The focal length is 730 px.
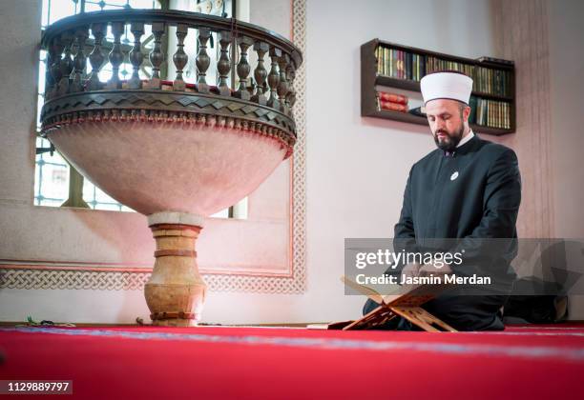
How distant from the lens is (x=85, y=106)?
10.4 ft

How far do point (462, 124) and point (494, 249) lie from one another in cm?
62

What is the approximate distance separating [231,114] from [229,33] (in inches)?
14.7

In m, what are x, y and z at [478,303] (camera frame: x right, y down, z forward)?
(0.71, 0.39, 2.79)

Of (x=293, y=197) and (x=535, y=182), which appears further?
(x=535, y=182)

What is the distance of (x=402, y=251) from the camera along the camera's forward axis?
3160mm

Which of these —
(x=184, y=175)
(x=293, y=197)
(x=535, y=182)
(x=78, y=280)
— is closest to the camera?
(x=184, y=175)

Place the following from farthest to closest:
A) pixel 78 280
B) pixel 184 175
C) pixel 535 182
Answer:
1. pixel 535 182
2. pixel 78 280
3. pixel 184 175

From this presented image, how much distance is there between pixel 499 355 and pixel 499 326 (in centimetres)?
179

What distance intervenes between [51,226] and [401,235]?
1.99 m

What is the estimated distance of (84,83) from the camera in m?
3.25

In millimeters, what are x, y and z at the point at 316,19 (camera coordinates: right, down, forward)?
(172, -1278, 5184)

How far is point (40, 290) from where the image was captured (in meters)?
3.98

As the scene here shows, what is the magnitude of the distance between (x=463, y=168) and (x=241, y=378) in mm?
2099

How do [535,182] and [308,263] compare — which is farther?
[535,182]

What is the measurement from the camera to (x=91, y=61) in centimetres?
320

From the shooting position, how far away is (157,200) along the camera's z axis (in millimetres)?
3422

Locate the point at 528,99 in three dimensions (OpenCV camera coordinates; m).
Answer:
(1.89, -0.81, 5.88)

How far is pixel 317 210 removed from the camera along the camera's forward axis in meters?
4.98

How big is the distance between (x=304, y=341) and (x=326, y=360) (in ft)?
1.31

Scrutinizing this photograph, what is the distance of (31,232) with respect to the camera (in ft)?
13.2

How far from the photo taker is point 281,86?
3.53m

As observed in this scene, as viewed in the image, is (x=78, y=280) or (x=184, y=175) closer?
(x=184, y=175)
